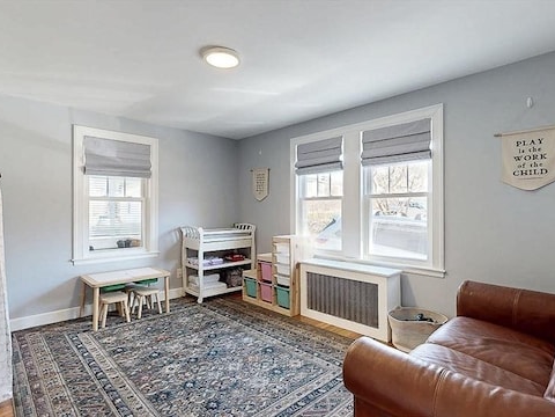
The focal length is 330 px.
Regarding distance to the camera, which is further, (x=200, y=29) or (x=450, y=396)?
(x=200, y=29)

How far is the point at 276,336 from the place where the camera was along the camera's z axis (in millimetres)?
3123

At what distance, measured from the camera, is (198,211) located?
186 inches

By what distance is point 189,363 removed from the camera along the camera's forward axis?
8.56 ft

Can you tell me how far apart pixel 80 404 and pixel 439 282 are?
2.87 meters

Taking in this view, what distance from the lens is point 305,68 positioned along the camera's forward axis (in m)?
2.62

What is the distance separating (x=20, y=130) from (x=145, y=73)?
1.65 metres

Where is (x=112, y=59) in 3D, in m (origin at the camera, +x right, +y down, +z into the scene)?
(-1.22, -1.10, 2.47)

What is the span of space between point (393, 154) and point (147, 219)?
10.1 feet

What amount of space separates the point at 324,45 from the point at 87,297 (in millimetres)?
3607

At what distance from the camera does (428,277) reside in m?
3.00

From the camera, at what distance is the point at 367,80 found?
2849 mm

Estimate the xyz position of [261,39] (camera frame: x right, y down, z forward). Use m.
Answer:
(-0.10, -1.11, 2.18)

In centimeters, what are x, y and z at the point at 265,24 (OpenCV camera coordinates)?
(-7, -111, 200)

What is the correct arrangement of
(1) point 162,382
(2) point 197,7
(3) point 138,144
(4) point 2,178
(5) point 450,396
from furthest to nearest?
(3) point 138,144 → (4) point 2,178 → (1) point 162,382 → (2) point 197,7 → (5) point 450,396

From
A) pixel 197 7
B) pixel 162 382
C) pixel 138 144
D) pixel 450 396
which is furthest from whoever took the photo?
pixel 138 144

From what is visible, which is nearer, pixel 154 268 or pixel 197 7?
pixel 197 7

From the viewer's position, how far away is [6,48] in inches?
89.9

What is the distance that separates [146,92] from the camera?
10.3ft

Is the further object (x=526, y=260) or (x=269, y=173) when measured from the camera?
(x=269, y=173)

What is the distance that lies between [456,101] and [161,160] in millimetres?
3419

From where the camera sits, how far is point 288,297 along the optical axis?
3766 mm

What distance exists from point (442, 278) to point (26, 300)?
4.06 meters
